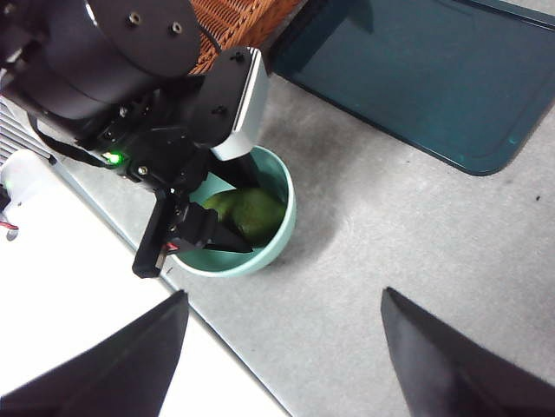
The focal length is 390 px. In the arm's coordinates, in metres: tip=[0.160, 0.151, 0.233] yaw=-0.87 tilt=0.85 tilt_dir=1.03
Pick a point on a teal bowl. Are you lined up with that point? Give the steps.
Teal bowl: at (214, 264)
Spot straight below the gripper: (375, 350)
Offset right in the image ≈ -0.119 m
Offset up in the image ≈ 0.065 m
Image right, in the arm's axes = (cos(yaw), sin(yaw)) = (cos(-0.87), sin(-0.87)) = (0.645, -0.764)
Image up, in the arm's axes = (-sin(yaw), cos(yaw)) = (0.764, 0.645)
Move = offset right * image right + offset up * image up = -0.119 * (0.645, -0.764) + 0.065 * (0.764, 0.645) = (-0.027, 0.133) m
Target = tip + move = (0.160, 0.151) + (-0.027, 0.133) = (0.133, 0.284) m
Distance to move = sqrt((-0.027)^2 + 0.133^2) = 0.136 m
Lined up (within 0.02 m)? 0.136 >= 0.02, so no
